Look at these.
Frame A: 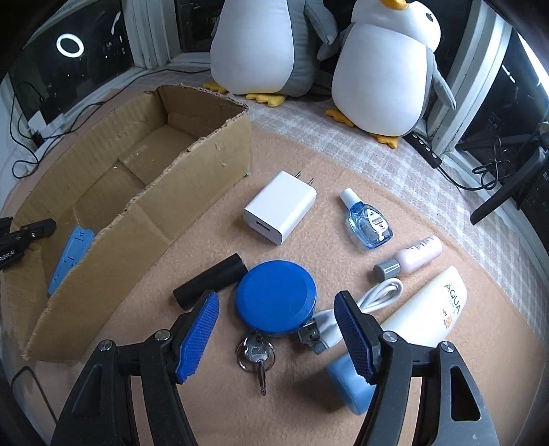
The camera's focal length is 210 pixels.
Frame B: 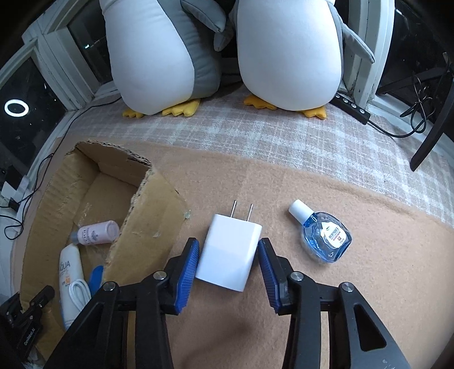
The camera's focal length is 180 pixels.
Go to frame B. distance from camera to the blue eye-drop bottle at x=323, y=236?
0.109 meters

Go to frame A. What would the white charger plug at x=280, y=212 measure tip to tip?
0.051 meters

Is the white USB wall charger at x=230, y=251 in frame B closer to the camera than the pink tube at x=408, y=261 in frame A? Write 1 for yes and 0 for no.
1

